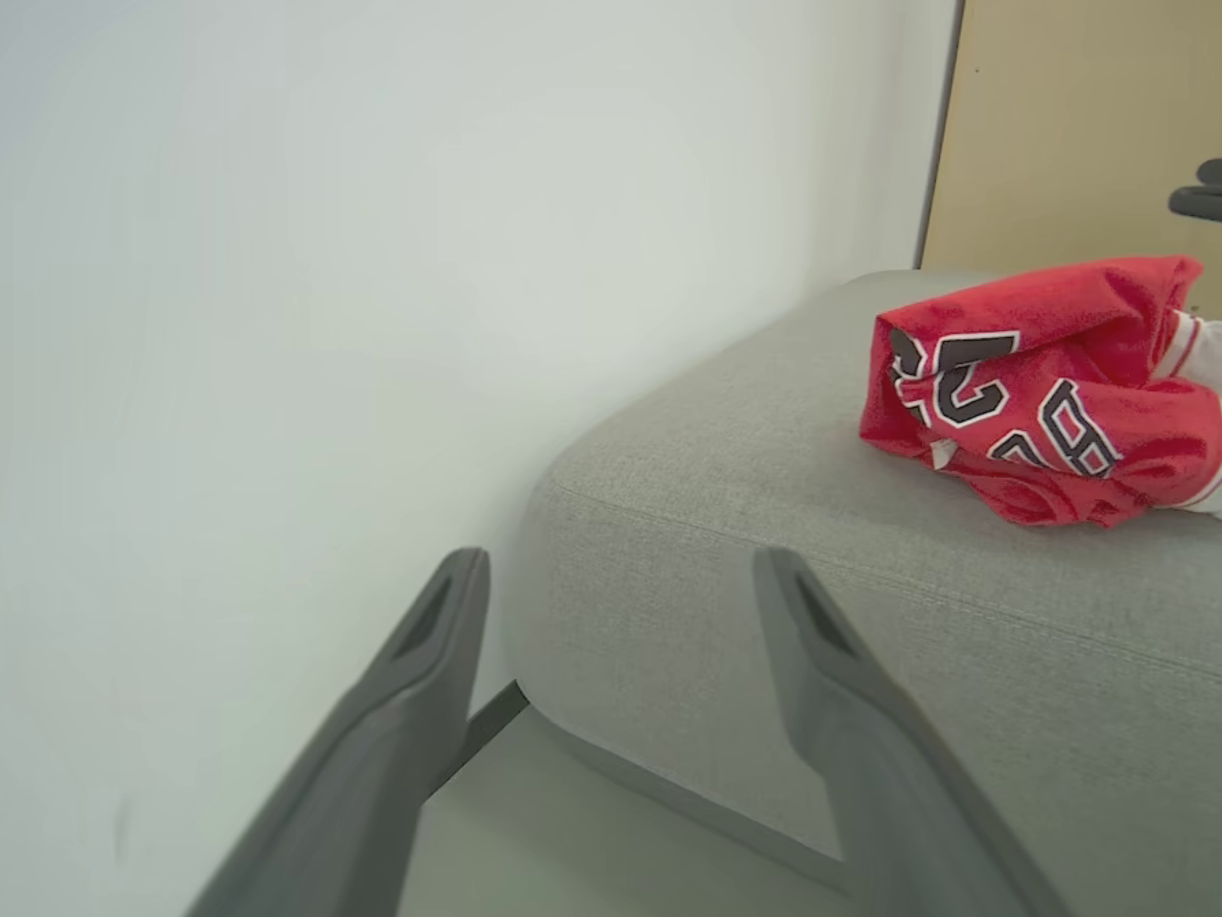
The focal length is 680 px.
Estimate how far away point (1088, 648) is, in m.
0.35
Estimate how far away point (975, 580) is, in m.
0.38
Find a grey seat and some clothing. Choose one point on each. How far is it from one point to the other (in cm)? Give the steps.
Grey seat: pixel (1124, 659), depth ≈ 34.0 cm
Clothing: pixel (1057, 388), depth ≈ 35.3 cm
Difference across the image ≈ 14.3 cm
Depth difference = 35.3 − 34.0 = 1.3 cm
Distance = √(difference across the image² + depth difference²) = √(14.3² + 1.3²) = 14.4 cm
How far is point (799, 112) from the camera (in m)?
0.93
